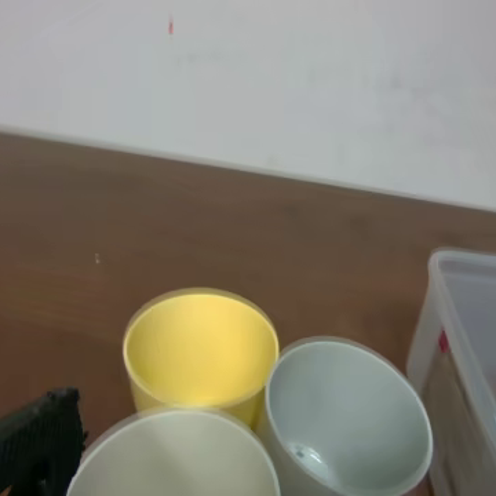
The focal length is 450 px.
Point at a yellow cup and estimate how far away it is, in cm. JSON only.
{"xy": [199, 346], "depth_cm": 26.2}
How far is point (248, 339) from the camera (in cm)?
24.5
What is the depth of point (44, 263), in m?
0.388
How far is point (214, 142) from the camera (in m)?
0.586
